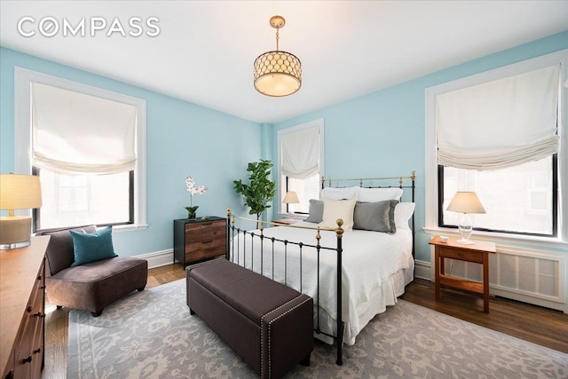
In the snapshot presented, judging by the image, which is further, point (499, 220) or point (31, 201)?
point (499, 220)

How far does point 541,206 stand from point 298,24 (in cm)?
325

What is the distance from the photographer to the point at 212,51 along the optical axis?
269cm

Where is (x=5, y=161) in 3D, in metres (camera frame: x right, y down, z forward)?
(-3.11, -0.31, 2.63)

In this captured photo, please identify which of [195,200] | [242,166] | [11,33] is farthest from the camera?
[242,166]

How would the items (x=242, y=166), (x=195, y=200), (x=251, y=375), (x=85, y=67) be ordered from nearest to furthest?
(x=251, y=375)
(x=85, y=67)
(x=195, y=200)
(x=242, y=166)

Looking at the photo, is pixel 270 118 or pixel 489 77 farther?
pixel 270 118

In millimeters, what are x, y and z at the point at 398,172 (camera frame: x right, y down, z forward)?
(1734, -254, 3553)

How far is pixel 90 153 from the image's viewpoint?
10.6 ft

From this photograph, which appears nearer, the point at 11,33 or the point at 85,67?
the point at 11,33

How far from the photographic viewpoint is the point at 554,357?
177cm

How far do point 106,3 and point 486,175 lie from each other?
4.38 m

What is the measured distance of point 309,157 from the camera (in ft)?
15.7

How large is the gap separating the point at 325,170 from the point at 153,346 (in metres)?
3.57

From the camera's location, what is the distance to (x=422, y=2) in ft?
6.59

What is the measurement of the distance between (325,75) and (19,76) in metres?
3.67

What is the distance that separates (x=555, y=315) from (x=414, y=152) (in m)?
2.23

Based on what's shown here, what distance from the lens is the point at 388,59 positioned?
2.89m

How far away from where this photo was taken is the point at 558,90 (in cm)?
245

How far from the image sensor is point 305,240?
8.09 ft

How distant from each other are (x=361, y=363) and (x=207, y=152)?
4.00 metres

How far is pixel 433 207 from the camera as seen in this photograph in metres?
3.21

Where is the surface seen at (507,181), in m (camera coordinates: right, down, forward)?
(2.64, -0.09, 2.79)
